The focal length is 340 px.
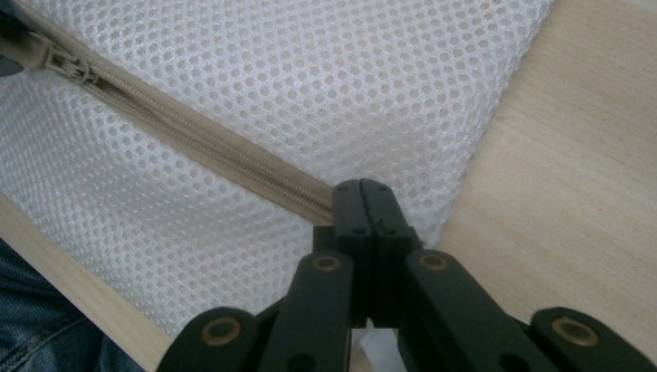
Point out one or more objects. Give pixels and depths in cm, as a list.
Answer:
- slider (65, 62): 13.4 cm
- zipper tape (209, 151): 12.5 cm

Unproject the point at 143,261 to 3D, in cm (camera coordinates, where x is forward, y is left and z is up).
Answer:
(12.9, 7.1, -2.9)

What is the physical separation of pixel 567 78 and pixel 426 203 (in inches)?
2.37

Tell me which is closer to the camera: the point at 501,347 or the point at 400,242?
the point at 501,347

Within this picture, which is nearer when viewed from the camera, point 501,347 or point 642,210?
point 501,347

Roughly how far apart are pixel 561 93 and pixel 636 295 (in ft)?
0.215

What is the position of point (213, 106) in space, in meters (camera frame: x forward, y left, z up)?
(0.126, 0.043, 0.030)

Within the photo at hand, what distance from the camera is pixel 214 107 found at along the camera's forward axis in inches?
4.96

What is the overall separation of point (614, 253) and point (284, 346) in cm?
10.9

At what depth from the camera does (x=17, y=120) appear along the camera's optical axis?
143 mm

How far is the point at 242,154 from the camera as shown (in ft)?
0.356

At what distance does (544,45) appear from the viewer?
0.359 ft

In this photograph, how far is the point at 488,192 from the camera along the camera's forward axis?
11.1 cm

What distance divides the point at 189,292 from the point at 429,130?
102 mm

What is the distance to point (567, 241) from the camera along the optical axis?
10.5cm

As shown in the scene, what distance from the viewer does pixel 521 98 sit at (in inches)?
4.34

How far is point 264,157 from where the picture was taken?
108mm

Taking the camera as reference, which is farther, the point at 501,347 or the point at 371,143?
the point at 371,143
